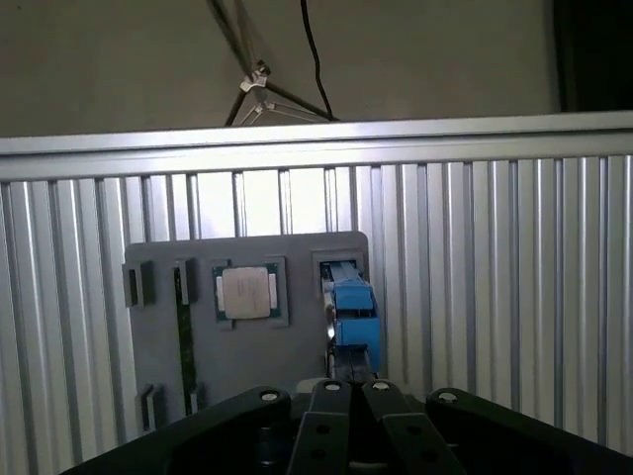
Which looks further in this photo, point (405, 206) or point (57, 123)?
point (57, 123)

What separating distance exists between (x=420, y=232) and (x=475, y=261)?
2.19 inches

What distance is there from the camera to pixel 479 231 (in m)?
0.35

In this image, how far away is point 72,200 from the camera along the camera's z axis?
13.26 inches

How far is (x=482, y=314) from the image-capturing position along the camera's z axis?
348 mm

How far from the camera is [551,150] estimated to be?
347 millimetres

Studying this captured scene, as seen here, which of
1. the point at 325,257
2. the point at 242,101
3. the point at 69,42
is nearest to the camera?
the point at 325,257

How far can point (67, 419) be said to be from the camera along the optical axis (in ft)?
1.12

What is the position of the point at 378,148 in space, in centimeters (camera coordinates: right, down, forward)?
(5.4, -8.2, 34.1)

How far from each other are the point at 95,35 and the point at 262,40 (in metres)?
0.50

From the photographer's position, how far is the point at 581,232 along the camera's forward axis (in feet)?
1.15

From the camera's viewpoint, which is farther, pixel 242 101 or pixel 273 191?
pixel 242 101

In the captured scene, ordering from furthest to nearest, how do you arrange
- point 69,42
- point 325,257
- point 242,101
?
1. point 69,42
2. point 242,101
3. point 325,257

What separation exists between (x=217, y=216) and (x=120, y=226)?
8.4 centimetres

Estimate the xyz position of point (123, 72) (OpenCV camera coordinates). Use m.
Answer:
(-0.574, -0.507, 1.154)

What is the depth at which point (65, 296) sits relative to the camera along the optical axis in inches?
13.33

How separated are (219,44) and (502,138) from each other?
1056 mm

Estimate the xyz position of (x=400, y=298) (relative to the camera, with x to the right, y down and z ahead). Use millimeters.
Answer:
(74, 49, 345)

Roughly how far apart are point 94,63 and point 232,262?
115.0 cm

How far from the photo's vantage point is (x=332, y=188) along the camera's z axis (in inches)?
13.48

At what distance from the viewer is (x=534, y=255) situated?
13.72 inches

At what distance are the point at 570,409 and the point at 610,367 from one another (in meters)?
0.05

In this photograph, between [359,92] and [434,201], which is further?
[359,92]
